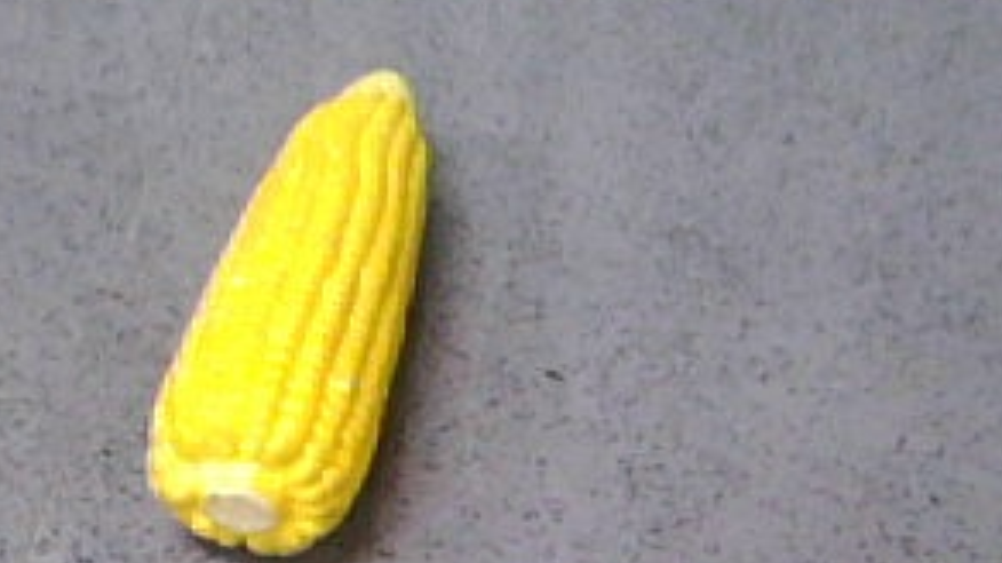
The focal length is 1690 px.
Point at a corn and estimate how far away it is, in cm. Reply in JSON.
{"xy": [265, 430], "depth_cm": 36.8}
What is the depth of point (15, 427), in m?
0.428
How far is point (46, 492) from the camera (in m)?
0.413
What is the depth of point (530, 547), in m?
0.400
